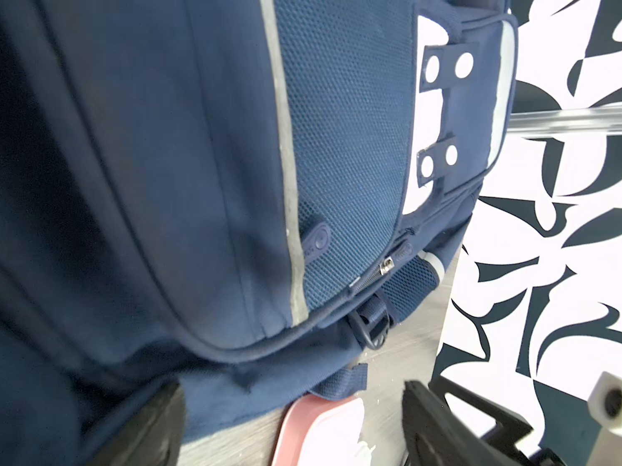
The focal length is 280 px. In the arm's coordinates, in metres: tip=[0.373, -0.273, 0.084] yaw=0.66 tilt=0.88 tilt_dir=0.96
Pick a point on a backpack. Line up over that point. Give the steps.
Backpack: at (317, 150)
Spot straight below the gripper: (250, 376)
Gap right in the image: about 0.032 m
Gap up in the image: about 0.077 m
Image right, in the arm's axes = (cos(yaw), sin(yaw)) = (cos(0.66), sin(0.66)) = (0.790, 0.613)
Image up, in the arm's axes = (-sin(yaw), cos(yaw)) = (-0.613, 0.790)
Move = gap right * image right + gap up * image up = 0.032 * (0.790, 0.613) + 0.077 * (-0.613, 0.790) = (-0.022, 0.080) m
New position = tip + move = (0.373, -0.273) + (-0.022, 0.080) = (0.351, -0.193) m
Distance to move = sqrt((-0.022)^2 + 0.080^2) = 0.083 m
Lined up already (within 0.02 m)? 0.083 >= 0.02, so no
